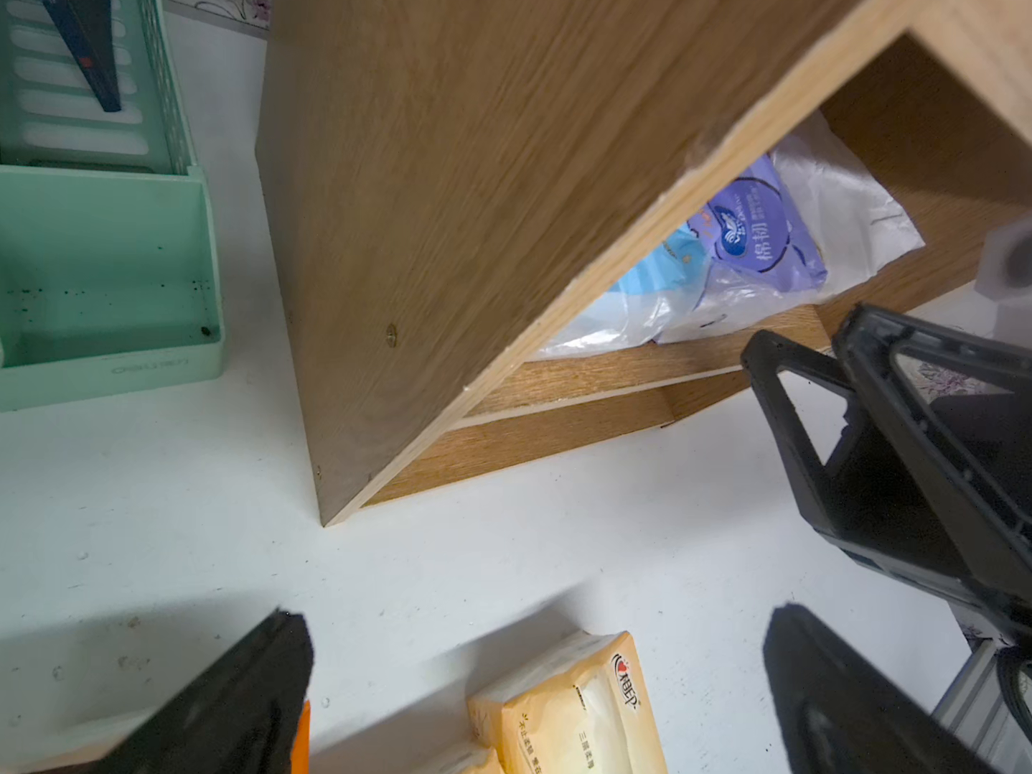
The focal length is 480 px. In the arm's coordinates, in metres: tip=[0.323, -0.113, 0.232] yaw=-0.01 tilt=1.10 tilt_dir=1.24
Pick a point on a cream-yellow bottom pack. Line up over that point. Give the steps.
Cream-yellow bottom pack: pixel (566, 719)
Going straight down, the gripper lands at: (323, 651)
Offset right in the image ≈ 0.121 m
Offset up in the image ≈ -0.030 m
Image right, in the arm's axes = (cos(yaw), sin(yaw)) = (cos(-0.01), sin(-0.01)) = (1.000, -0.010)
Image up, in the arm's axes = (-sin(yaw), cos(yaw)) = (0.010, 1.000)
Move = offset right × image right + offset up × image up = 0.121 × (1.000, -0.010) + (-0.030) × (0.010, 1.000) = (0.121, -0.031) m
Target = tip + move = (0.323, -0.113) + (0.121, -0.031) = (0.444, -0.144) m
Distance to move = √(0.121² + (-0.031)²) = 0.125 m
Lined up already (within 0.02 m)? 0.125 ≥ 0.02, so no
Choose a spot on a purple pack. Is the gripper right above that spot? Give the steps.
Purple pack: pixel (748, 226)
Going straight down, the gripper lands at: (323, 651)
Offset right in the image ≈ 0.116 m
Offset up in the image ≈ 0.163 m
Image right, in the arm's axes = (cos(yaw), sin(yaw)) = (cos(-0.01), sin(-0.01)) = (1.000, -0.010)
Image up, in the arm's axes = (-sin(yaw), cos(yaw)) = (0.010, 1.000)
Move = offset right × image right + offset up × image up = 0.116 × (1.000, -0.010) + 0.163 × (0.010, 1.000) = (0.118, 0.162) m
Target = tip + move = (0.323, -0.113) + (0.118, 0.162) = (0.441, 0.049) m
Distance to move = √(0.118² + 0.162²) = 0.200 m
Lined up (within 0.02 m)? 0.200 ≥ 0.02, so no
